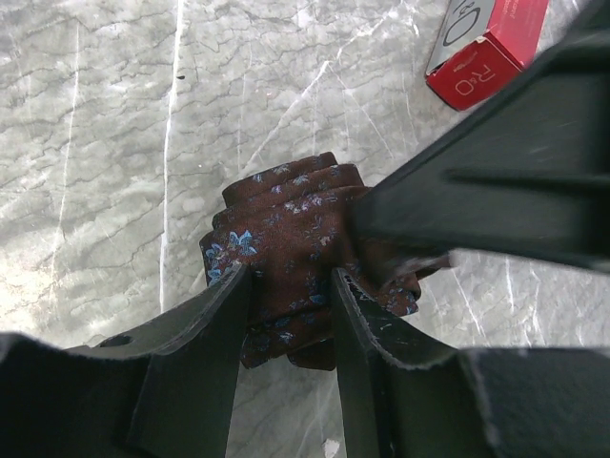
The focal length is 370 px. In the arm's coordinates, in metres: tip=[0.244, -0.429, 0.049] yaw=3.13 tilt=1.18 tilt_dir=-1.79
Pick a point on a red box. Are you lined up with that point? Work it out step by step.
Red box: at (486, 43)
Going straight down, the gripper lands at: (288, 275)
Offset right in the image ≈ 0.109 m
Offset up in the image ≈ 0.136 m
Image right, in the arm's axes = (cos(yaw), sin(yaw)) = (cos(3.13), sin(3.13)) = (-1.000, 0.012)
Image up, in the arm's axes = (-sin(yaw), cos(yaw)) = (-0.012, -1.000)
Move = offset right × image right + offset up × image up = 0.109 × (-1.000, 0.012) + 0.136 × (-0.012, -1.000) = (-0.111, -0.135) m
New position = tip + move = (0.244, -0.429) + (-0.111, -0.135) = (0.133, -0.564) m
Length of the move = √((-0.111)² + (-0.135)²) = 0.175 m
Lined up (within 0.02 m)? 0.175 ≥ 0.02, so no
